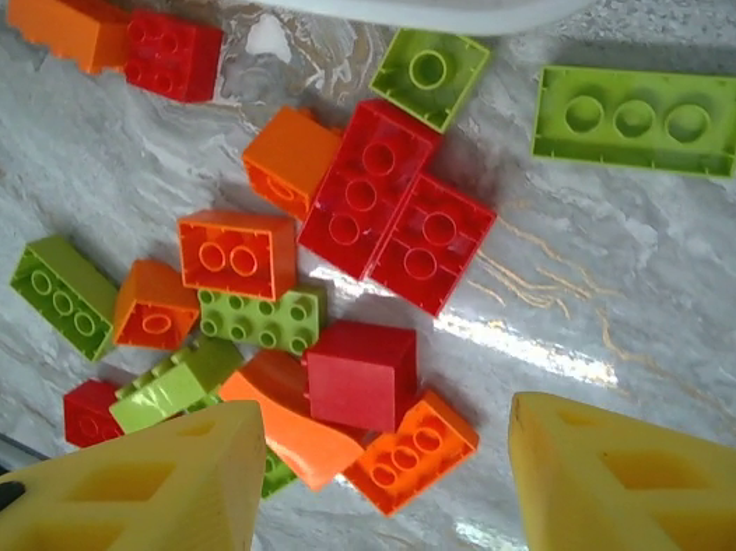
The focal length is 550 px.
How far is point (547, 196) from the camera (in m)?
0.206
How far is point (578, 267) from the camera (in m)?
0.209
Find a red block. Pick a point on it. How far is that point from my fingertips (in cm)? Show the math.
Where the fingertips would meet: pixel (385, 422), depth ≈ 9.3 cm
Red block: pixel (361, 372), depth ≈ 21.8 cm
Forward = object depth − fingertip depth = 21.8 − 9.3 = 12.5 cm
Right of the fingertips ≈ -0.8 cm
Down from the fingertips ≈ 2.7 cm
Total distance = √(forward² + right² + down²) = √(12.5² + (-0.8)² + 2.7²) = 12.8 cm
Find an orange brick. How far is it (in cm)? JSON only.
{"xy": [413, 451], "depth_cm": 24.2}
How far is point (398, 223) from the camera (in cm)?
20.4
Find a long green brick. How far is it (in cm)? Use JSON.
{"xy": [644, 122], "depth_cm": 18.0}
